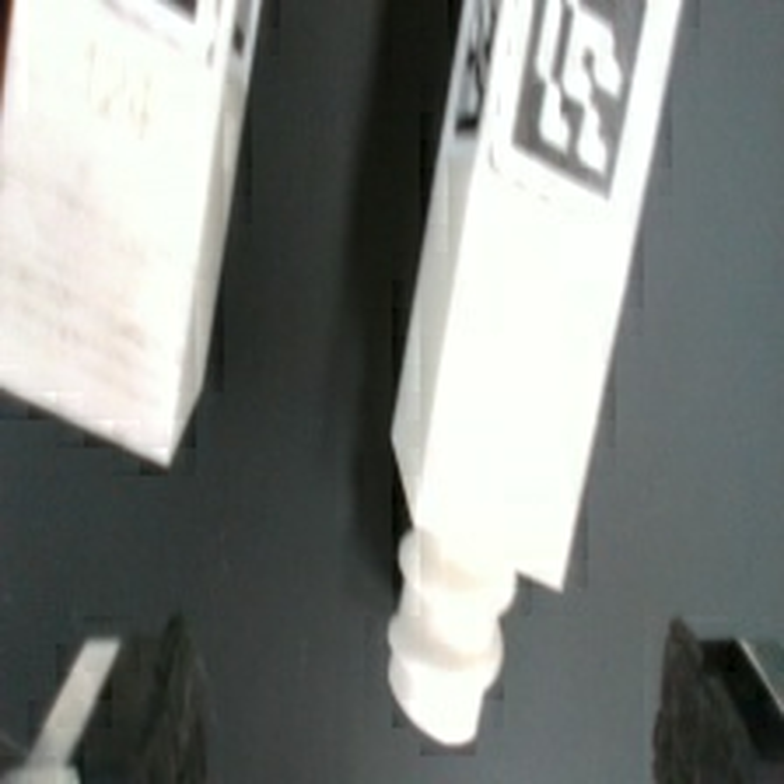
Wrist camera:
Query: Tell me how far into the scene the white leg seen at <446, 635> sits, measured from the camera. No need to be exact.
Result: 0.11 m.
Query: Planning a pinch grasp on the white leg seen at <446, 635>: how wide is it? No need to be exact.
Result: 0.02 m.
